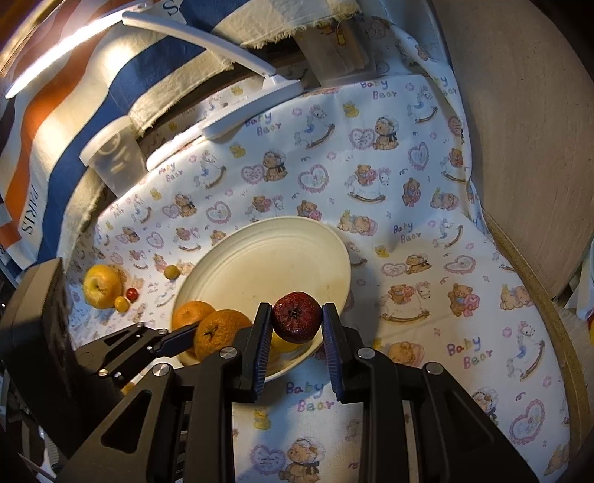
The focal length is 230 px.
width (the dark red fruit seen at (296,312)):
27 mm
measured depth of the bear-print cloth seen at (434,292):
174 mm
the dark red fruit seen at (296,312) observed depth:
116 mm
the dark red fruit seen at (296,312)–the small yellow fruit seen at (120,304) distance:
357 mm
